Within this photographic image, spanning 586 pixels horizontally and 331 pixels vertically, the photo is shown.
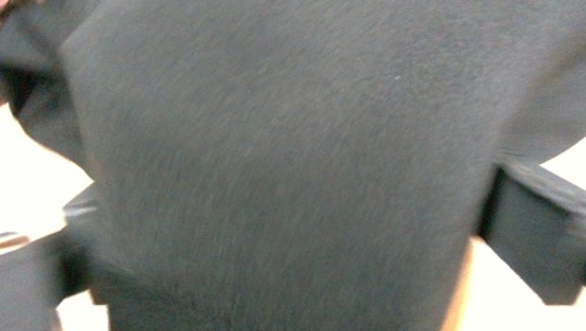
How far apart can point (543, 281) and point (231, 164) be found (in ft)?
0.23

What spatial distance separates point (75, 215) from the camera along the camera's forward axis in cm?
6.6

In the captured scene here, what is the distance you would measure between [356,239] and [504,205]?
3.7cm

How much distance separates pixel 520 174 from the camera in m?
0.07

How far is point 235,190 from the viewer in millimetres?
67

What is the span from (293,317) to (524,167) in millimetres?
62

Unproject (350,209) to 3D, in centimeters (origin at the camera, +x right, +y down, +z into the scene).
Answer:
(1.2, 0.9, 6.6)

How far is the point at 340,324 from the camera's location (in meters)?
0.07

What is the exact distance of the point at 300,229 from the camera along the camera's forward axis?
66mm

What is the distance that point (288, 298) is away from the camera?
0.07 meters

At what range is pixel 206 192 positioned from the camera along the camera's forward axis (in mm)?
68

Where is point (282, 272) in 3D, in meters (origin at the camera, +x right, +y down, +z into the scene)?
(-0.002, 0.023, 0.066)

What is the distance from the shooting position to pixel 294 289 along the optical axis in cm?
6.6

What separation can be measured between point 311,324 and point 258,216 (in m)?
0.03

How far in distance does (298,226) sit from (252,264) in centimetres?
1.3

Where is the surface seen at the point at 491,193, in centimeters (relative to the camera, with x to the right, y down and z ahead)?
(4.8, 0.7, 7.4)

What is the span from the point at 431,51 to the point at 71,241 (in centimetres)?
8.9

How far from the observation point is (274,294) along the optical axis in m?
0.07
